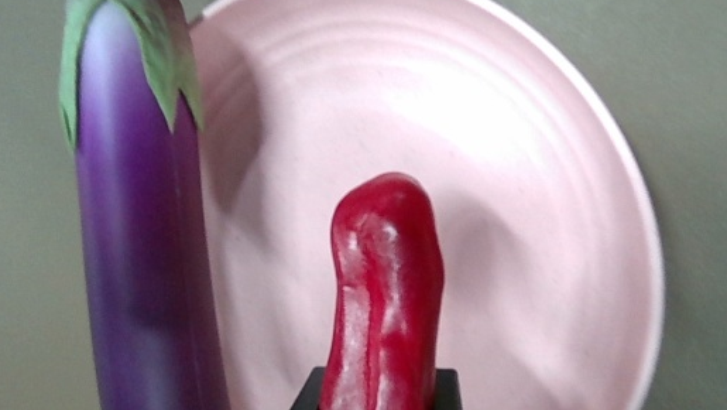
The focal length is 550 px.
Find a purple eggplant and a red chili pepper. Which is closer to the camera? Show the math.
Purple eggplant: at (136, 224), depth: about 16.2 cm
Red chili pepper: at (377, 335), depth: about 12.5 cm
Comparison: 12.5 < 16.2
Closer to the camera: red chili pepper
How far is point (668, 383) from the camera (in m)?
0.177
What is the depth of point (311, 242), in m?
0.205
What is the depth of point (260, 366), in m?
0.218
